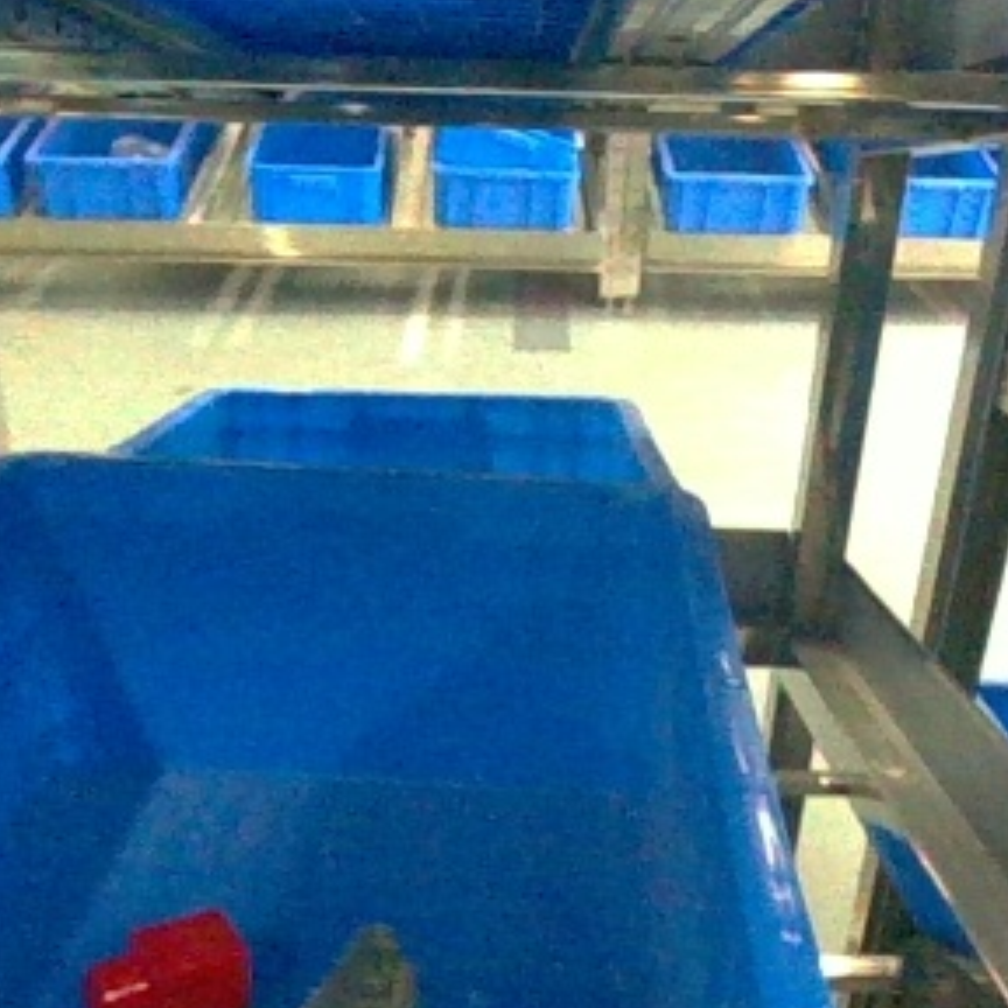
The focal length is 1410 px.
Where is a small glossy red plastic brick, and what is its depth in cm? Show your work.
Location: (180, 981)
Edge pixels: (84, 1004), (249, 957)
Size in pixels = √((249 - 84)² + (1004 - 957)²) = 172 px
Actual size ≈ 6.1 cm
Depth = focal length · actual size / size in pixels = 1410 · 6.1 / 172 = 50.0 cm
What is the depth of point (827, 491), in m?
1.04
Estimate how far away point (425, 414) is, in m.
1.07
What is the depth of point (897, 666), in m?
0.93
